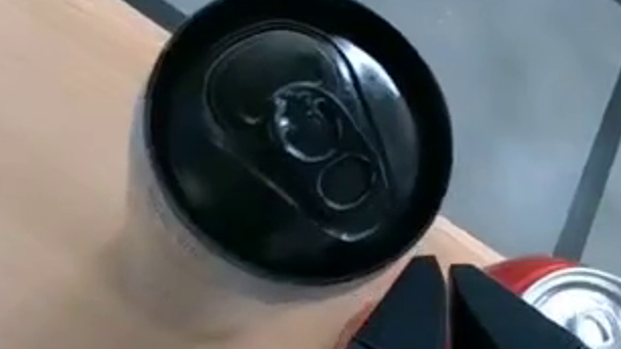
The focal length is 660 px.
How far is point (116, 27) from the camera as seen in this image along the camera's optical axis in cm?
27.3

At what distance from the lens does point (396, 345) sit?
73 millimetres

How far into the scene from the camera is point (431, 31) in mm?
1536

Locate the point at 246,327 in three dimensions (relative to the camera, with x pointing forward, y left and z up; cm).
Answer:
(25.4, 2.3, -5.8)

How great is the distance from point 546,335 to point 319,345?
0.19m

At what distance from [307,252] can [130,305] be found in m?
0.15

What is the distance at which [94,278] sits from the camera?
9.66 inches

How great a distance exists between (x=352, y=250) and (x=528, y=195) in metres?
1.48

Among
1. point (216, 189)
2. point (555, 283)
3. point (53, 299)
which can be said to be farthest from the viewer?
point (53, 299)

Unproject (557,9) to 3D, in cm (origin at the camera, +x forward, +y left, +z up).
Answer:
(167.9, -65.7, 44.1)

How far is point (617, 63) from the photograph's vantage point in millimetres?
1697

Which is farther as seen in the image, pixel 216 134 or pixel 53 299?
pixel 53 299

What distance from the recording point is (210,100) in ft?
0.37

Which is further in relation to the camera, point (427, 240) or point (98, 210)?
point (427, 240)

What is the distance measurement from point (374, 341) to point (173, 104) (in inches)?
2.22

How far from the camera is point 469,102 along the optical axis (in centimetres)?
151.6

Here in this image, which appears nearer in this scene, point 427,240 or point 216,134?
point 216,134

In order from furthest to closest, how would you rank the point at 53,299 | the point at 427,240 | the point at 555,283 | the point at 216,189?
1. the point at 427,240
2. the point at 53,299
3. the point at 555,283
4. the point at 216,189

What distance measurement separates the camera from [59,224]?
247mm

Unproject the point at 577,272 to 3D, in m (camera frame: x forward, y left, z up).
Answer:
(0.160, -0.068, -0.025)

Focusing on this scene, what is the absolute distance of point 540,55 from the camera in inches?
63.76

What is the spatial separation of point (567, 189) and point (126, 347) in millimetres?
1464

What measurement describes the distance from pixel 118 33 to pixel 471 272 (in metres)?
0.21
